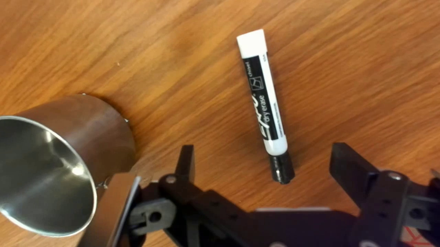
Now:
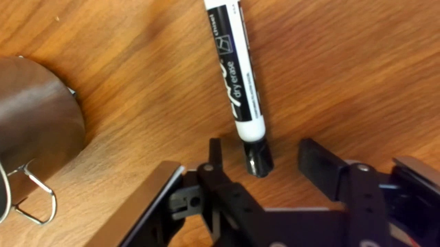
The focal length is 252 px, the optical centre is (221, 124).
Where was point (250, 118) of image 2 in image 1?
[276, 137]
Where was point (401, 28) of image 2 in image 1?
[386, 67]
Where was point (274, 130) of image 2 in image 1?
[294, 145]
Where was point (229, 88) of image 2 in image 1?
[259, 115]
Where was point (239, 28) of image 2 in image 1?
[268, 71]
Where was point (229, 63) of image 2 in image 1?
[260, 96]
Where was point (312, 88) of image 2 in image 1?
[322, 111]
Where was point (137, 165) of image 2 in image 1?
hidden
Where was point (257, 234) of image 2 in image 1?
on the gripper
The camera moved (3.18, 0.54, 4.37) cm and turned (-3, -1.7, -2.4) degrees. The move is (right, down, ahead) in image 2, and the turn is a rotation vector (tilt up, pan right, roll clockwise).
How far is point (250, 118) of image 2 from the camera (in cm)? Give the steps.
Same point in image 1: (276, 137)
Lens distortion: small
With the camera's turn undone = (276, 137) rotated by (3, 1.7, 2.4) degrees = (283, 126)
Disparity in x = 283 - 250 = 33 px
Pixels from centre = 283 - 221 = 62 px
Depth = (focal length * move right - pixels from centre * move ahead) / disparity = (252 * 3.18 - 62 * 4.37) / 33 = (801.36 - 270.94) / 33 = 530.42 / 33 = 16.1 cm
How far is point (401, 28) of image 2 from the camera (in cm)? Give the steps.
Same point in image 1: (386, 67)
Lens distortion: small
With the camera's turn undone = (386, 67) rotated by (3, 1.7, 2.4) degrees = (402, 59)
Disparity in y = 59 - 28 = 31 px
Pixels from centre = 59 - 124 = -65 px
Depth = (focal length * move down - pixels from centre * move ahead) / disparity = (252 * 0.54 - (-65) * 4.37) / 31 = (136.08 - (-284.05)) / 31 = 420.13 / 31 = 13.6 cm
